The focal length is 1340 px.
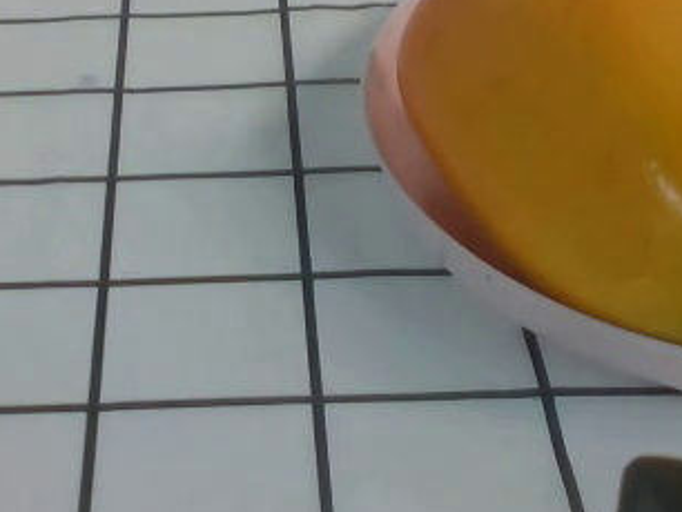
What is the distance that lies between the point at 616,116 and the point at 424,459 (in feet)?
0.257

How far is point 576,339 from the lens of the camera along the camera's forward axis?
287mm

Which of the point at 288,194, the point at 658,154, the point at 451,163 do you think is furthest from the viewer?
the point at 288,194

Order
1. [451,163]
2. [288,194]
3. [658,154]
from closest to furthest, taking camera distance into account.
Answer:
1. [658,154]
2. [451,163]
3. [288,194]

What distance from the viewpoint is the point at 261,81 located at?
38.1 cm

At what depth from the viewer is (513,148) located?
11.18 inches

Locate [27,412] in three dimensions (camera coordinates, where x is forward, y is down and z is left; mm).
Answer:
(287, 34, 68)

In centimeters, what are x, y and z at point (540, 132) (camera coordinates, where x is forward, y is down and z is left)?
(28.0, -2.5, -4.0)

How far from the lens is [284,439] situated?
0.283m

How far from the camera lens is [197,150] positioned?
357mm

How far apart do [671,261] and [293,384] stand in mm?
83

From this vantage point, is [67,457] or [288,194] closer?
[67,457]

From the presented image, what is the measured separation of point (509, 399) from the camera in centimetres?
29.2

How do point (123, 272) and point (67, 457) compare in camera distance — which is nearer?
point (67, 457)

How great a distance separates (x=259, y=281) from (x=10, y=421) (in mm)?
69

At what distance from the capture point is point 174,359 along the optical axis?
11.80 inches

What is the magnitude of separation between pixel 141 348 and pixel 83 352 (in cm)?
1.3

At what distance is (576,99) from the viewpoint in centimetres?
27.7

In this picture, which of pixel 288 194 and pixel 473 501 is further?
pixel 288 194

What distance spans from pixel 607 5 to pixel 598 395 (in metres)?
0.082

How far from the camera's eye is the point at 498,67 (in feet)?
0.953

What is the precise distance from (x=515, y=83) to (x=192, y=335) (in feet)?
0.296

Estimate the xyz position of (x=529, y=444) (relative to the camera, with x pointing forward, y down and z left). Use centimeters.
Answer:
(28.3, 3.9, -3.9)
